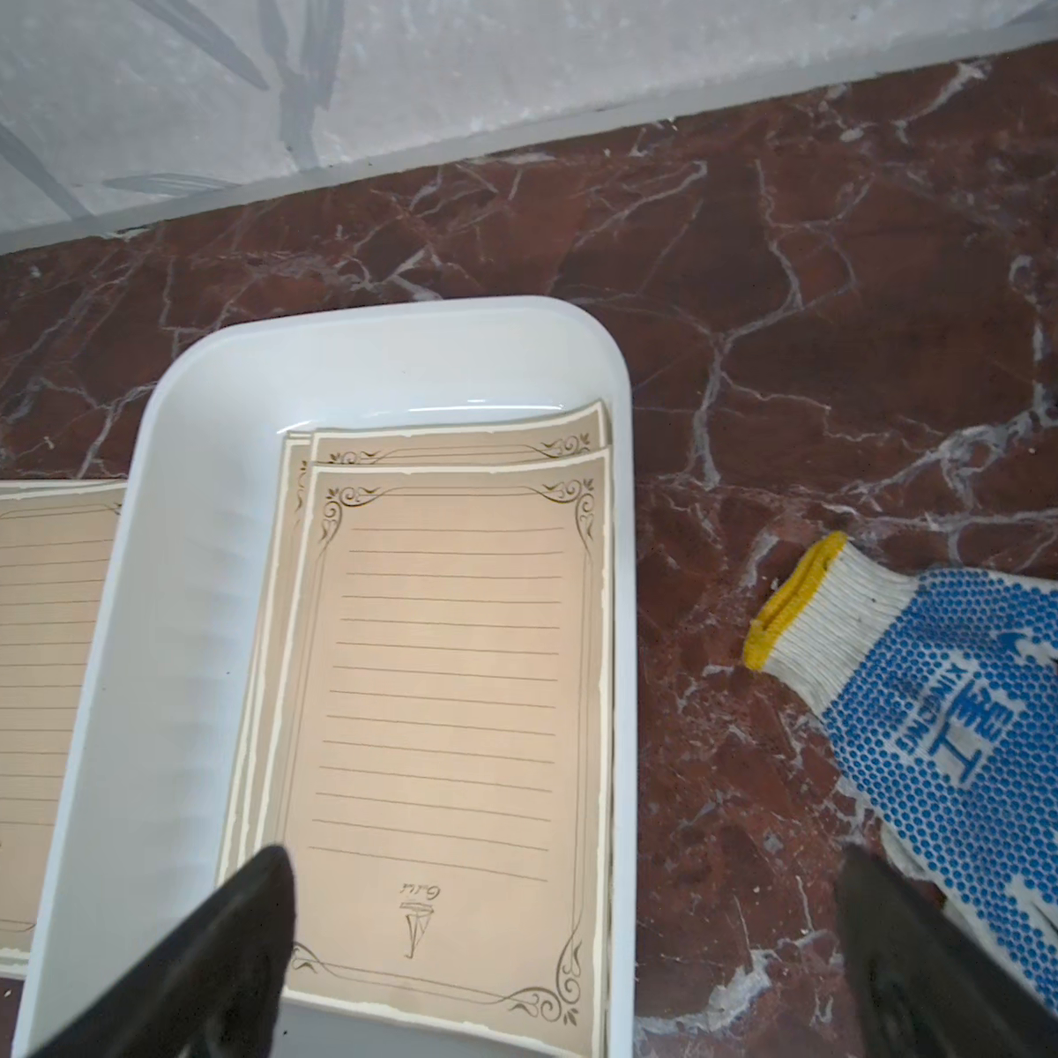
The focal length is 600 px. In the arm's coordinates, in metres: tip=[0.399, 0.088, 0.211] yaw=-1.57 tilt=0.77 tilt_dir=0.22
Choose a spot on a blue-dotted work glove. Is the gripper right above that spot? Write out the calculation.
Blue-dotted work glove: pixel (924, 659)
Where the gripper would land: (636, 786)
Error right in the image ≈ 0.123 m
Error up in the image ≈ 0.048 m
Image right, in the arm's axes = (cos(yaw), sin(yaw)) = (cos(-1.57), sin(-1.57)) = (0.001, -1.000)
Image up, in the arm's axes = (-sin(yaw), cos(yaw)) = (1.000, 0.001)
Move = error right × image right + error up × image up = 0.123 × (0.001, -1.000) + 0.048 × (1.000, 0.001) = (0.048, -0.123) m
Goal = tip + move = (0.399, 0.088) + (0.048, -0.123) = (0.447, -0.035) m
Distance to move = √(0.048² + (-0.123)²) = 0.132 m
Lined up (within 0.02 m)? 0.132 ≥ 0.02, so no
